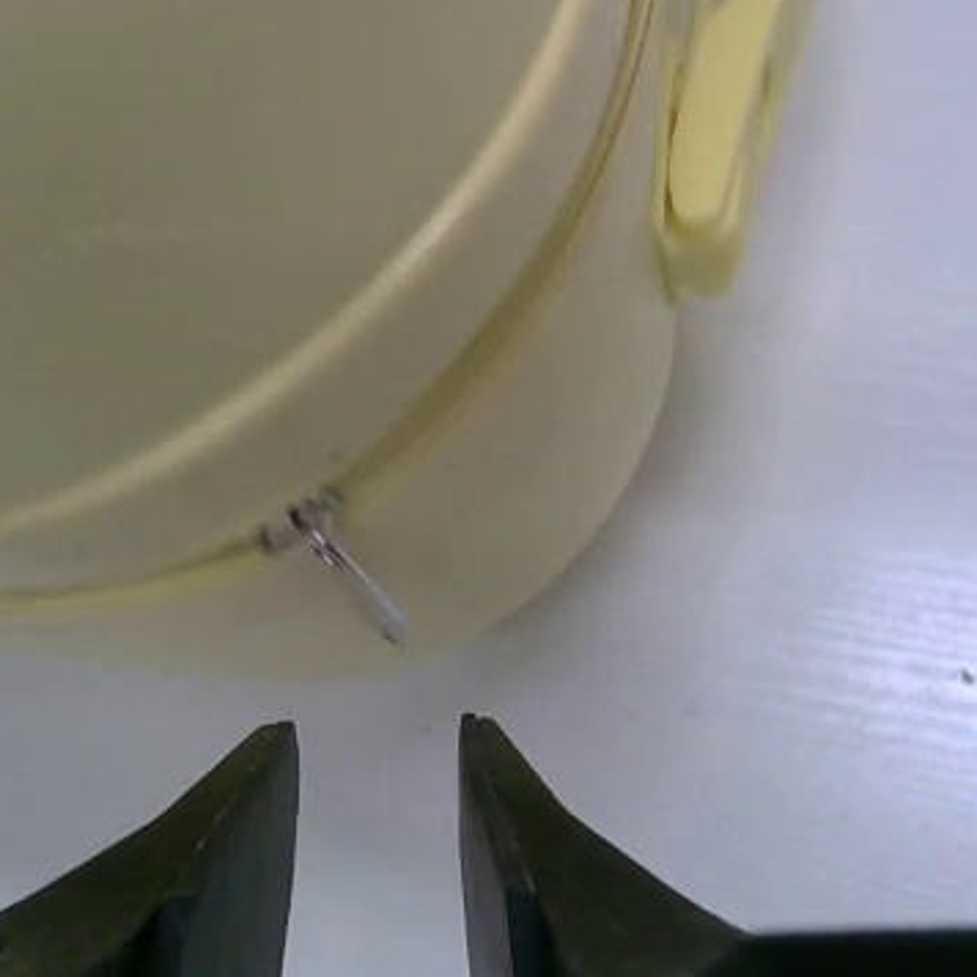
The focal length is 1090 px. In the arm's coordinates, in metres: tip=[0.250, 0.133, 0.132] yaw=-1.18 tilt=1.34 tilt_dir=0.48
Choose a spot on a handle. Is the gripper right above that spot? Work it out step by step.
Handle: pixel (725, 130)
Going straight down, the gripper lands at: (583, 892)
Offset right in the image ≈ 0.059 m
Offset up in the image ≈ 0.103 m
Image right, in the arm's axes = (cos(yaw), sin(yaw)) = (cos(-1.18), sin(-1.18)) = (0.381, -0.925)
Image up, in the arm's axes = (-sin(yaw), cos(yaw)) = (0.925, 0.381)
Move = offset right × image right + offset up × image up = 0.059 × (0.381, -0.925) + 0.103 × (0.925, 0.381) = (0.118, -0.015) m
Target = tip + move = (0.250, 0.133) + (0.118, -0.015) = (0.368, 0.118) m
Length of the move = √(0.118² + (-0.015)²) = 0.119 m
Lined up (within 0.02 m)? 0.119 ≥ 0.02, so no
